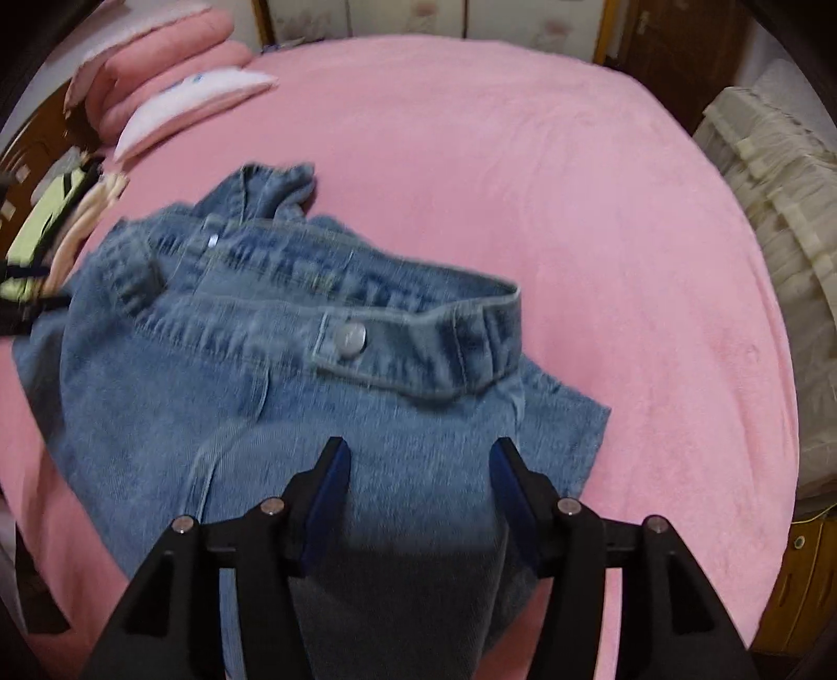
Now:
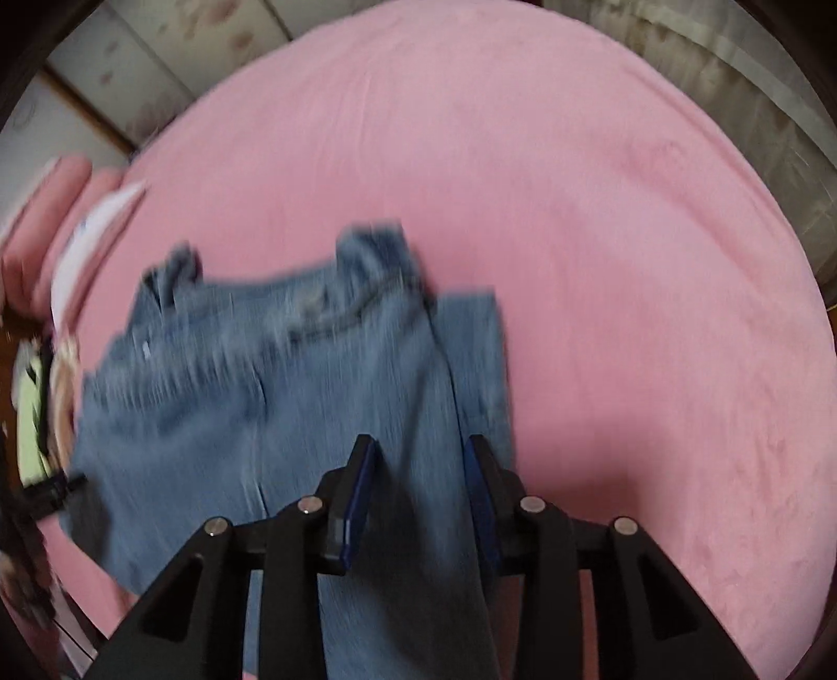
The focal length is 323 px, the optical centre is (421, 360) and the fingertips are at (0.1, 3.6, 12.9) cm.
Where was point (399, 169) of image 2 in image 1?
[561, 241]
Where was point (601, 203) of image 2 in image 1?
[693, 372]
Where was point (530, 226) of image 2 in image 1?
[645, 363]
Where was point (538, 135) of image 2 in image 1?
[671, 282]
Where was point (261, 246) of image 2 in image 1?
[395, 220]
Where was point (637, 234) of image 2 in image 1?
[705, 409]
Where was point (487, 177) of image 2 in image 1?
[628, 298]
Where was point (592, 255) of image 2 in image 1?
[674, 412]
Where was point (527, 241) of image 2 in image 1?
[639, 376]
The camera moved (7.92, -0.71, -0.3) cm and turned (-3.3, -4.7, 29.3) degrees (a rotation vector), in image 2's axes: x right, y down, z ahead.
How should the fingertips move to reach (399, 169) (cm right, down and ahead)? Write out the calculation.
Same point in image 1: (561, 241)
Lens distortion: too large to triangulate
Estimated depth ≈ 21.1 cm
Right of the camera ≈ -1.6 cm
Down from the camera ≈ -14.3 cm
From the fingertips = (right, down, depth) − fingertips = (-1.6, -14.3, 21.1) − (0.1, 3.6, 12.9) = (-1.7, -17.9, 8.2) cm
Would closing now pinch that exact spot? no
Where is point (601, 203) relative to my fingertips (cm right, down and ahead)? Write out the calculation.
Same point in image 1: (693, 372)
Lens distortion: too large to triangulate
Estimated depth ≈ 16.0 cm
Right of the camera ≈ 11.2 cm
Down from the camera ≈ -9.8 cm
From the fingertips = (right, down, depth) − fingertips = (11.2, -9.8, 16.0) − (0.1, 3.6, 12.9) = (11.1, -13.4, 3.1) cm
Would closing now pinch that exact spot? no
